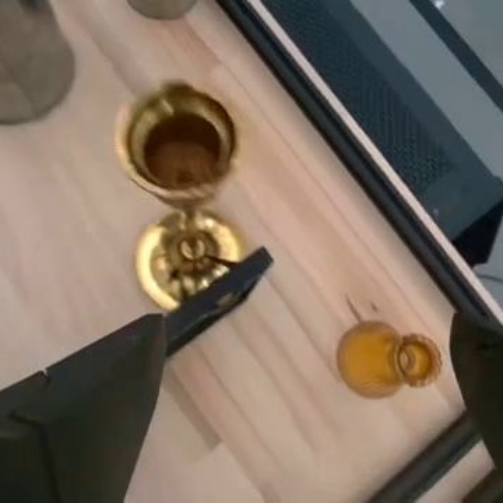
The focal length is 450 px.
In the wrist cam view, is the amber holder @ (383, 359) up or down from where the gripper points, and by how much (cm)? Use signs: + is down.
14.9
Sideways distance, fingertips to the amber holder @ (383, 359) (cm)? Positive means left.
-8.1
